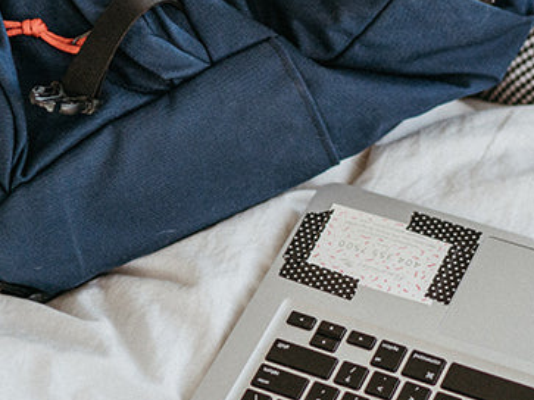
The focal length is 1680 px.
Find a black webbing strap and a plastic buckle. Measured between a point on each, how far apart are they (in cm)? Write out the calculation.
Black webbing strap: pixel (100, 49), depth ≈ 96.0 cm
Plastic buckle: pixel (62, 100), depth ≈ 96.2 cm
Offset in the image plane ≈ 3.7 cm
Depth offset = 96.2 − 96.0 = 0.2 cm
Total distance = √(offset in the image plane² + depth offset²) = √(3.7² + 0.2²) = 3.7 cm
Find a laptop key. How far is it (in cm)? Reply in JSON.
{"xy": [524, 399], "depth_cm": 90.1}
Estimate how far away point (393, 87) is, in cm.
100.8
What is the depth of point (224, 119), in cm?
97.4
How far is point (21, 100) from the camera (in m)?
0.971
